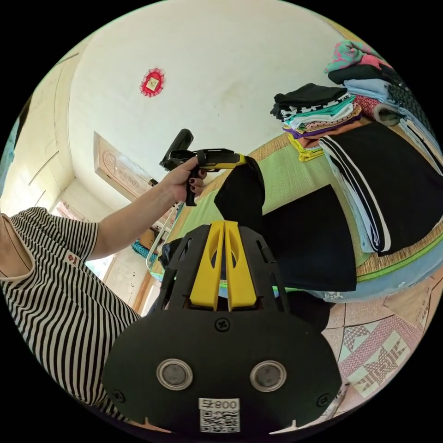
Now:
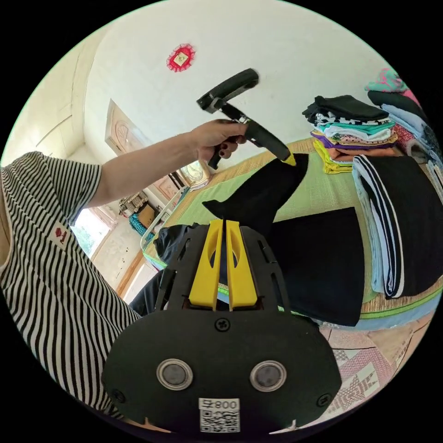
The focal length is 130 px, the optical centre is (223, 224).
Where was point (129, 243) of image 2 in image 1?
[135, 267]
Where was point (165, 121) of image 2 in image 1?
[149, 144]
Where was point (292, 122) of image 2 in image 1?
[265, 123]
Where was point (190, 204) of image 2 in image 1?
[187, 217]
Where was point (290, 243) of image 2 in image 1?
[278, 229]
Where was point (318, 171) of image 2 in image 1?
[295, 161]
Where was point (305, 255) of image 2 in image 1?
[293, 236]
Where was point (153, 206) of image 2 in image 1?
[152, 227]
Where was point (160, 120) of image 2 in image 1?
[144, 144]
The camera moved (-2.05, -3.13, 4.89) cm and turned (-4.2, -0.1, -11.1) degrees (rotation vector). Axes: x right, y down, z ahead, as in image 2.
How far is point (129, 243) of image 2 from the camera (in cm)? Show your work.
Same point in image 1: (135, 267)
Lens distortion: too large to triangulate
Depth by eye ≈ 252.1 cm
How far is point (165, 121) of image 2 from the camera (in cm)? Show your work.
Same point in image 1: (149, 144)
Lens distortion: too large to triangulate
Depth by eye ≈ 95.1 cm
